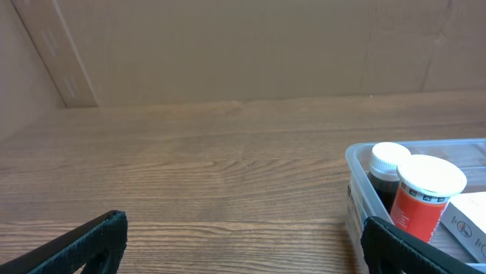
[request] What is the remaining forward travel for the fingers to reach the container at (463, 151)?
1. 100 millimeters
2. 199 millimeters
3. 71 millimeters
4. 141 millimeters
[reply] 4
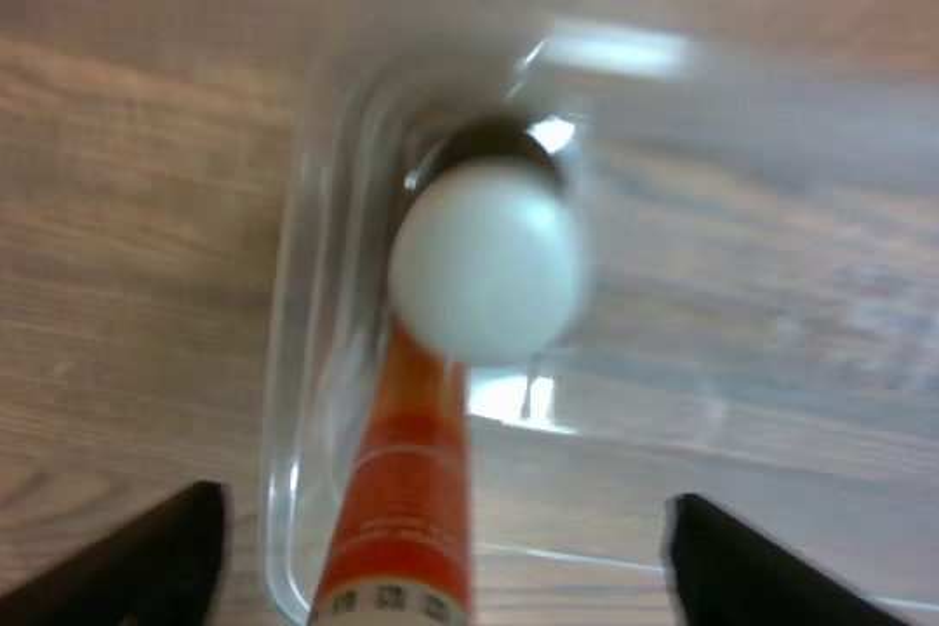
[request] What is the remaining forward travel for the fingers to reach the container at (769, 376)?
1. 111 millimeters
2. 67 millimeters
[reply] 1
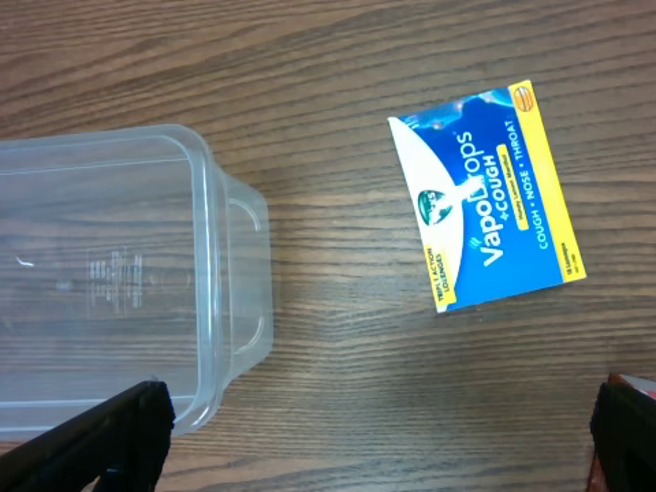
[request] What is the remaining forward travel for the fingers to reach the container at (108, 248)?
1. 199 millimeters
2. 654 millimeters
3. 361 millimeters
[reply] 1
